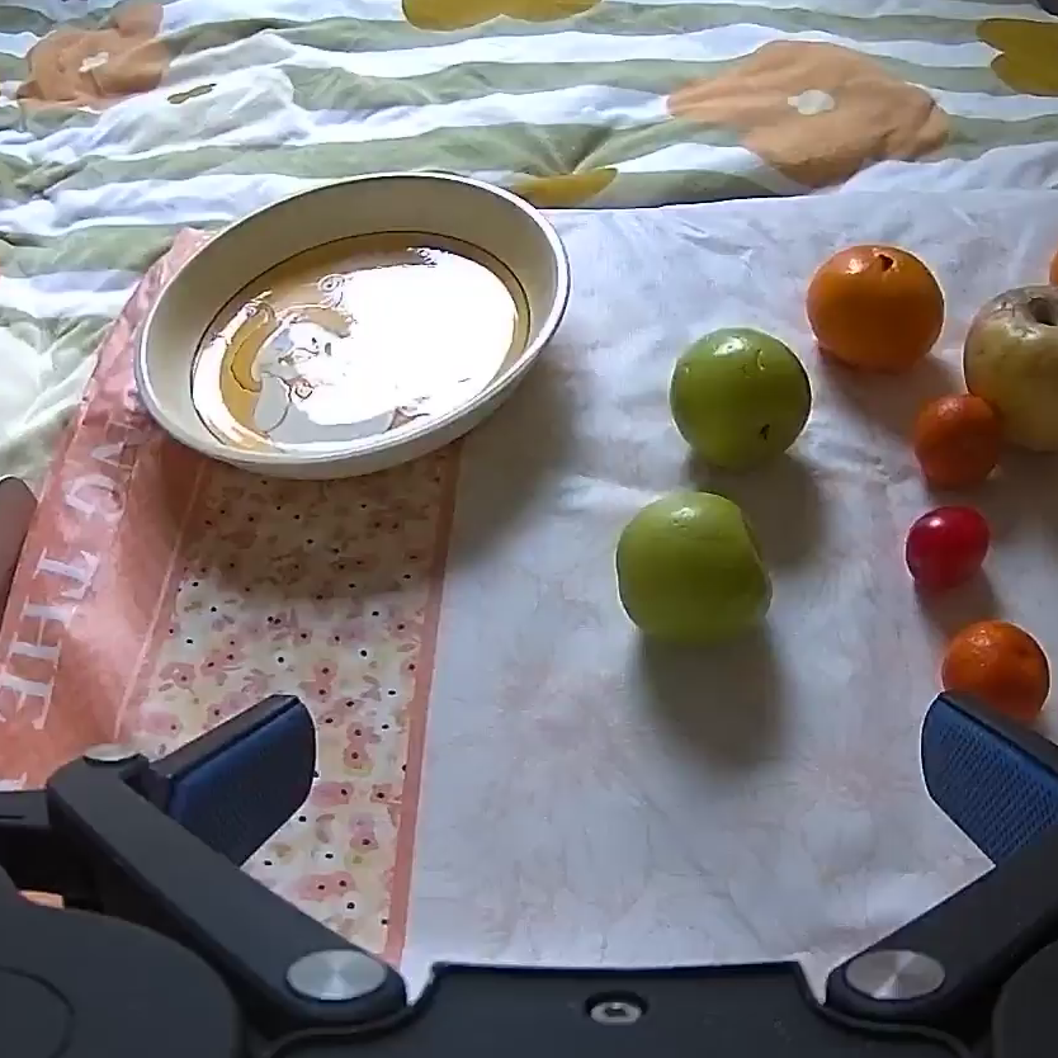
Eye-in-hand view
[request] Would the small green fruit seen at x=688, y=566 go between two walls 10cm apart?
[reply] yep
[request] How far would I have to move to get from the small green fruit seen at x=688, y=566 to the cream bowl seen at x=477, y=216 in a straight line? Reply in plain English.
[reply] Around 23.9cm, point to point.
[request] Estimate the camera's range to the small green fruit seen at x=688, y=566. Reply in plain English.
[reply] That's 29.8cm.
